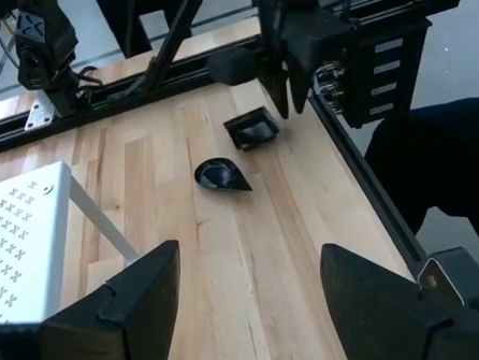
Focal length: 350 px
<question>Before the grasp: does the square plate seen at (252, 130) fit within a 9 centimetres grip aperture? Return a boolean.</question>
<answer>true</answer>
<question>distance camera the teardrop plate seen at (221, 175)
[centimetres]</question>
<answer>About 41.8 centimetres from the camera.</answer>
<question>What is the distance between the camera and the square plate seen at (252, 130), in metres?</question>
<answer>Roughly 0.457 metres from the viewpoint.</answer>
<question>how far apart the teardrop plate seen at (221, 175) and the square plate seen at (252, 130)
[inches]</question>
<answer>About 3.3 inches.</answer>
